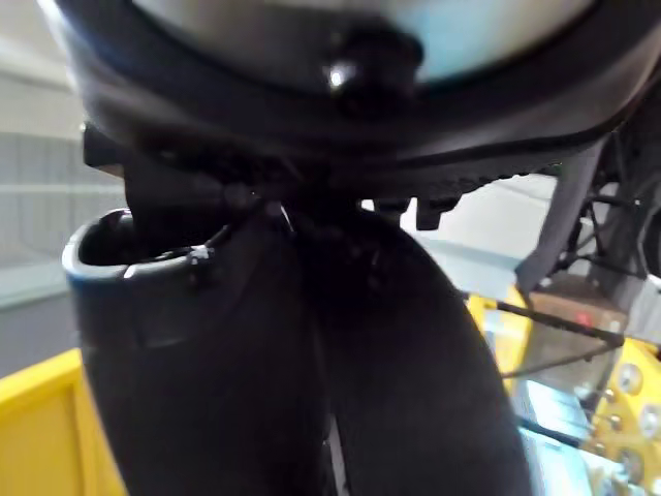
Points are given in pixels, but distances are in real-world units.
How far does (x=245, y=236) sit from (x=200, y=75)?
0.086ft

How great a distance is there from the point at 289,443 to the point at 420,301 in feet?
0.127

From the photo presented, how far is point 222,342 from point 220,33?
0.048 meters

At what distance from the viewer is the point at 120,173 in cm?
6.5

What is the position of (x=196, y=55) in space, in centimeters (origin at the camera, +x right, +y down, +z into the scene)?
(-2.1, -3.0, 4.7)

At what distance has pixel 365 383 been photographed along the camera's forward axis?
60 millimetres

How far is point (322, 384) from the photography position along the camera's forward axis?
6.2cm

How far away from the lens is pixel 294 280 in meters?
0.065

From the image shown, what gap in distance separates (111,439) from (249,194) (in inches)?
2.13

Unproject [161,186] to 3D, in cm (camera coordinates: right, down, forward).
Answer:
(-3.4, -1.3, 6.1)

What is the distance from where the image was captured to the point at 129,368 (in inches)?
2.06

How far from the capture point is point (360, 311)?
0.065m

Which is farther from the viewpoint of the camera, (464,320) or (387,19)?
(464,320)

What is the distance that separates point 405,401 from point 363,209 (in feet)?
0.141

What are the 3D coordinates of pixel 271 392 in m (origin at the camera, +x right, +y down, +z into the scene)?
(-0.012, 0.026, 0.059)

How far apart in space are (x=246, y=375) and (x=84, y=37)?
5.8 centimetres

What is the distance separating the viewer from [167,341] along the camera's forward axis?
0.053 meters

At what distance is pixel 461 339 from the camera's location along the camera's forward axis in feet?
0.214

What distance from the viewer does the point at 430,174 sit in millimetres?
62

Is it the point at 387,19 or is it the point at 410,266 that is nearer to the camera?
the point at 387,19
